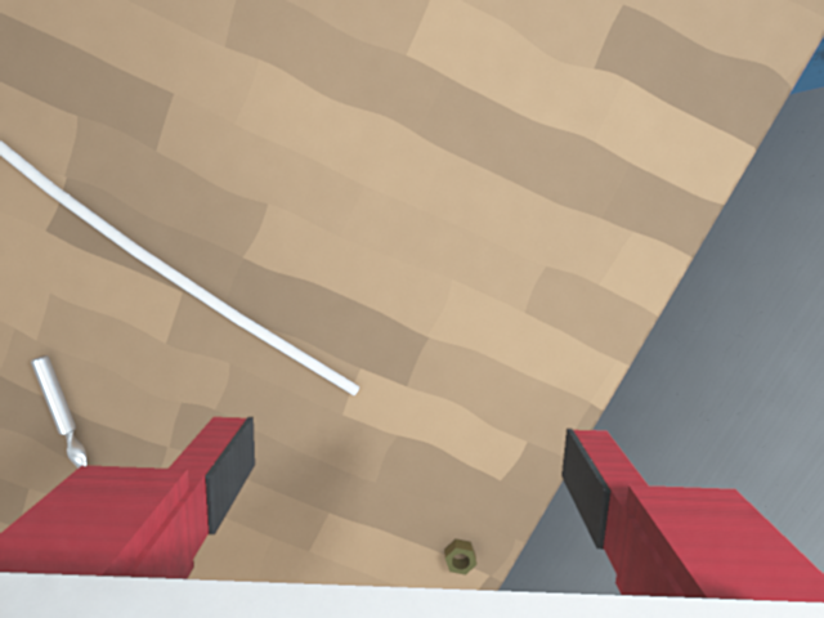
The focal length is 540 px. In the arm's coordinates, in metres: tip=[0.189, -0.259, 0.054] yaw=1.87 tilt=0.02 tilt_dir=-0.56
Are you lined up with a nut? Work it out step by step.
Nut: pixel (460, 563)
Where the gripper would land: (417, 317)
Offset right in the image ~ 0.023 m
Offset up in the image ~ -0.114 m
Image right, in the arm's axes = (cos(yaw), sin(yaw)) = (cos(1.87), sin(1.87)) = (-0.295, 0.956)
Image up, in the arm's axes = (-sin(yaw), cos(yaw)) = (-0.956, -0.295)
Move = offset right * image right + offset up * image up = 0.023 * (-0.295, 0.956) + (-0.114) * (-0.956, -0.295) = (0.102, 0.056) m
Target = tip + move = (0.189, -0.259) + (0.102, 0.056) = (0.291, -0.203) m
Distance to move = sqrt(0.102**2 + 0.056**2) = 0.116 m
Lined up (within 0.02 m)? 0.116 >= 0.02, so no
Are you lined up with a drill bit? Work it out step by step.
Drill bit: pixel (58, 407)
Where the gripper would land: (417, 317)
Offset right in the image ~ -0.151 m
Offset up in the image ~ -0.044 m
Image right, in the arm's axes = (cos(yaw), sin(yaw)) = (cos(1.87), sin(1.87)) = (-0.295, 0.956)
Image up, in the arm's axes = (-sin(yaw), cos(yaw)) = (-0.956, -0.295)
Move = offset right * image right + offset up * image up = -0.151 * (-0.295, 0.956) + (-0.044) * (-0.956, -0.295) = (0.087, -0.131) m
Target = tip + move = (0.189, -0.259) + (0.087, -0.131) = (0.276, -0.390) m
Distance to move = sqrt(0.087**2 + (-0.131)**2) = 0.157 m
Lined up (within 0.02 m)? 0.157 >= 0.02, so no
